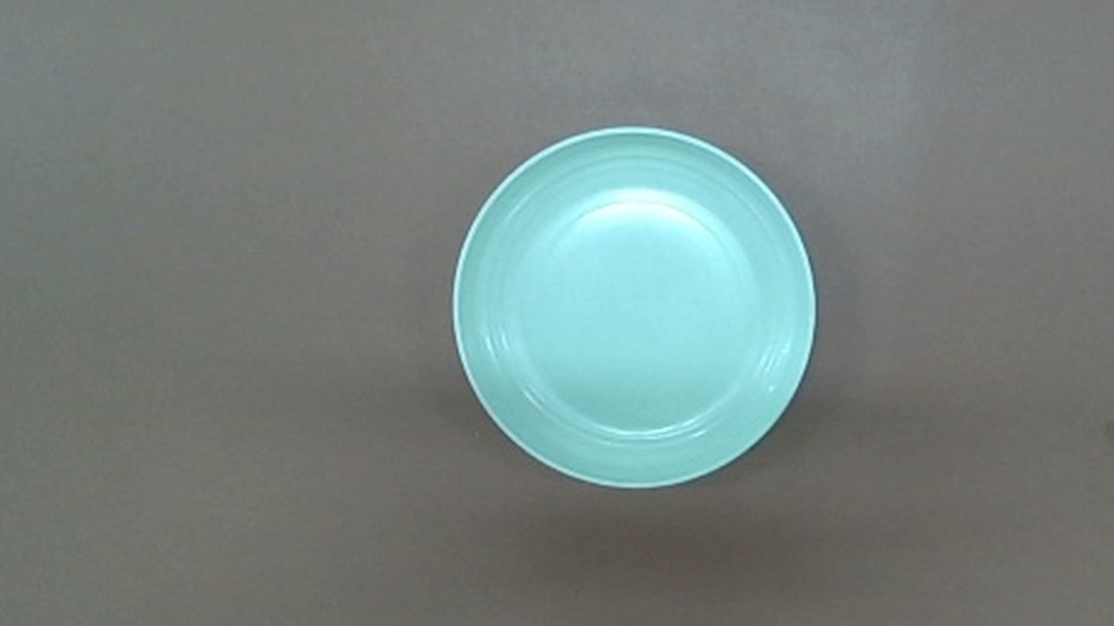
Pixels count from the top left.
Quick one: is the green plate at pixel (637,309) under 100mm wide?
no
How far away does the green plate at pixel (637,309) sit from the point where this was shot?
Approximately 53.3cm.
